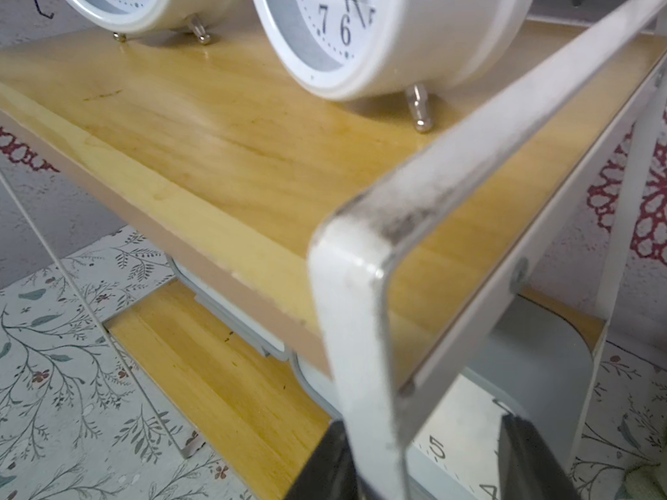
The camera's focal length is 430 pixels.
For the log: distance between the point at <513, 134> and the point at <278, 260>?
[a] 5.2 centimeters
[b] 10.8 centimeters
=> [a] 5.2 centimeters
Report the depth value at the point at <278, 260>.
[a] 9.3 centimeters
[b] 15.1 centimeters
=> [a] 9.3 centimeters
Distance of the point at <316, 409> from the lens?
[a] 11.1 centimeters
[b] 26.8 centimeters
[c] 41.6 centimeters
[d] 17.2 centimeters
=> [b] 26.8 centimeters
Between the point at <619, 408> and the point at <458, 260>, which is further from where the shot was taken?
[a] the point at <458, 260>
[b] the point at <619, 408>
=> [b] the point at <619, 408>
